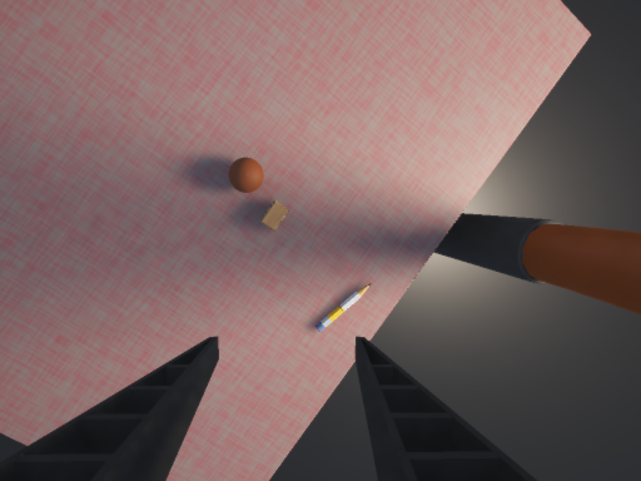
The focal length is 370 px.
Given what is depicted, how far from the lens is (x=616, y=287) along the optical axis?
1.162ft

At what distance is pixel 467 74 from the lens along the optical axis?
1.571 feet

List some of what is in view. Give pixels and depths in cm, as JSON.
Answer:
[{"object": "ball", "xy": [246, 174], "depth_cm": 40.5}, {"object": "pencil", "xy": [341, 308], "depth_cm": 47.3}, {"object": "block", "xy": [274, 216], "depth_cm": 43.2}]

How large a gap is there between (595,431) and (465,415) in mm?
674

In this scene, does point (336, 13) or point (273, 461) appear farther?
point (273, 461)

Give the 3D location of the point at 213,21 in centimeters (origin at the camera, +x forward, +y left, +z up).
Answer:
(41.9, 12.0, 24.5)

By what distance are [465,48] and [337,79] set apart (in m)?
0.173

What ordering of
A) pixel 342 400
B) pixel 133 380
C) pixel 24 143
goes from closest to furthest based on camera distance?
pixel 24 143 < pixel 133 380 < pixel 342 400

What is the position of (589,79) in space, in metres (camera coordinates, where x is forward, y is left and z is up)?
(1.497, -1.077, 0.645)

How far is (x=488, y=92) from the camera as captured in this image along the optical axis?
487 mm

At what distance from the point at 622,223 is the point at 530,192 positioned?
478mm

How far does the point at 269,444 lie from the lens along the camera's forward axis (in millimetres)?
487

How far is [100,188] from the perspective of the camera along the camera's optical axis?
0.417m

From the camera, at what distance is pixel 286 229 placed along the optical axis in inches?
18.09

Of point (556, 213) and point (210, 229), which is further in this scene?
point (556, 213)

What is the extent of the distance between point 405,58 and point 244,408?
0.484 metres

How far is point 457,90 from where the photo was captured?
47.9cm

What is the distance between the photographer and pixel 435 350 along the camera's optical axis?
1509 millimetres
